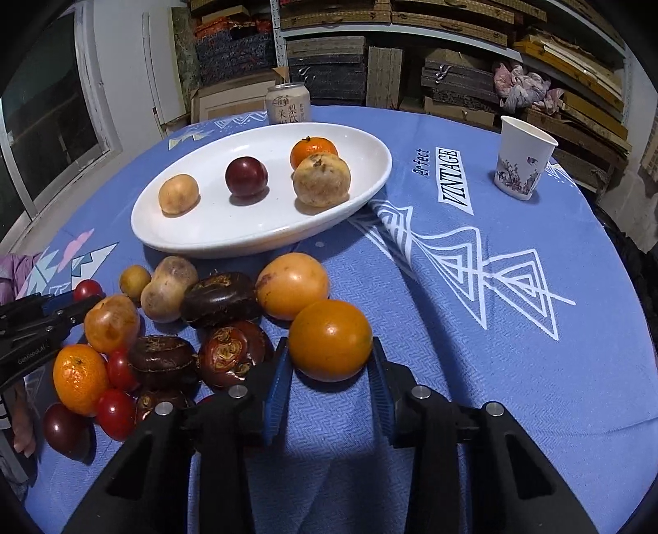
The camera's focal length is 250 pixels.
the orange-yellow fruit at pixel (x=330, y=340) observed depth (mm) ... 98
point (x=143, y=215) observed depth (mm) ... 182
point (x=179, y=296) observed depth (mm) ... 126
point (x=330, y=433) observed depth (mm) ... 100
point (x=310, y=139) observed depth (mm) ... 209
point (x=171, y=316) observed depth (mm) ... 126
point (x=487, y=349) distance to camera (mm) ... 109
